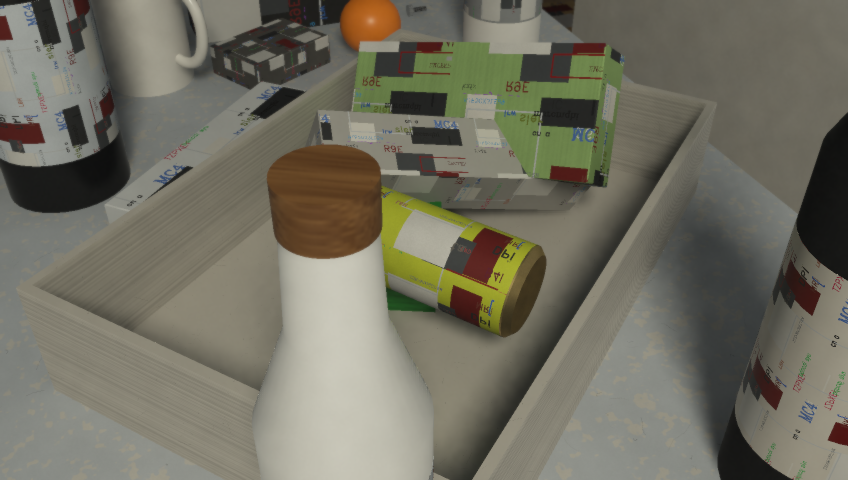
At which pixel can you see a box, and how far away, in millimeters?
(270, 54), 756 millimeters

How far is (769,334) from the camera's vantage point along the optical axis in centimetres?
36.1

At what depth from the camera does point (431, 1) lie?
936mm

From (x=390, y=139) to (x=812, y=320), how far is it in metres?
0.277

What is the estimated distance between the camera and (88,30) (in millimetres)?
563

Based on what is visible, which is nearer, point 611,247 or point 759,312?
point 759,312

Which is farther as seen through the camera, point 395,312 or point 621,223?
point 621,223

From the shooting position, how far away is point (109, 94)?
0.601 meters

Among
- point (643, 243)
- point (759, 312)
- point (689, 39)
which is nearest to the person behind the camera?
point (643, 243)

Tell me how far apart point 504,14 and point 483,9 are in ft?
0.067

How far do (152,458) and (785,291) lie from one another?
12.44 inches

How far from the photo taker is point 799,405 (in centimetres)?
35.2

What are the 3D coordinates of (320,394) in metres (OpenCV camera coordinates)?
(-0.030, 0.045, 0.243)

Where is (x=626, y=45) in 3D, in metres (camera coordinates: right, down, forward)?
(0.272, -0.261, 1.116)

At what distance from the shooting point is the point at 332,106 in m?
0.622

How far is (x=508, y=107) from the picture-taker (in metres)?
0.553

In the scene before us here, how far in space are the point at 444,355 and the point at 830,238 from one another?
0.233 metres

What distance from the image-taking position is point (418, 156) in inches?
20.62
